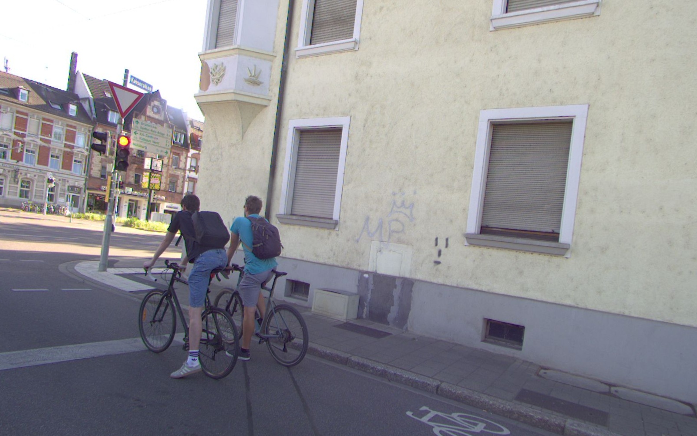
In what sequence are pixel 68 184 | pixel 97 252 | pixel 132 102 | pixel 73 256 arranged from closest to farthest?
pixel 132 102 < pixel 73 256 < pixel 97 252 < pixel 68 184

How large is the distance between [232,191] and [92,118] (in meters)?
56.5

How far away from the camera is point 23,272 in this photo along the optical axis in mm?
9011

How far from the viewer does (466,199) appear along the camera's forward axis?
684 cm

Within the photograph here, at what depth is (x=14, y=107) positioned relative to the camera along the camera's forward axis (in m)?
49.5

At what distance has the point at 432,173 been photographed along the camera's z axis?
284 inches

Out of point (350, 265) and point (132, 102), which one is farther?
point (132, 102)

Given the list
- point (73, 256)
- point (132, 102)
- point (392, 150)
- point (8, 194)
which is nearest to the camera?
point (392, 150)

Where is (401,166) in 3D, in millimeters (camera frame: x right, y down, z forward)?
(932, -857, 7542)

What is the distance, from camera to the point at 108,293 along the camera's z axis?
8.11 metres

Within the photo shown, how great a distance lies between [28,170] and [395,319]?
189 feet

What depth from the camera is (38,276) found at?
29.2ft

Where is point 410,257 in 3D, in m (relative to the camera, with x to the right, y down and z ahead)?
(1.07, 0.65, 7.28)

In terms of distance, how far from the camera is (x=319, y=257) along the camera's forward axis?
833cm

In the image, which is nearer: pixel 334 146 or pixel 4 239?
pixel 334 146

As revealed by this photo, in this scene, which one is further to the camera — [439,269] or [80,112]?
[80,112]

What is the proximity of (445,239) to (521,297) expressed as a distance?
1471mm

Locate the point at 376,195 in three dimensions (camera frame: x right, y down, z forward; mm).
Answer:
(518, -381, 7757)

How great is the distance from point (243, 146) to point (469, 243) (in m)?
5.56

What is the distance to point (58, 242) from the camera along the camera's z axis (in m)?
16.0

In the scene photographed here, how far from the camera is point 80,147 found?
182 ft

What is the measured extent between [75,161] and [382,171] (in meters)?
61.7

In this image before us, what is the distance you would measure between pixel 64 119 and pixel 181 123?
61.1ft
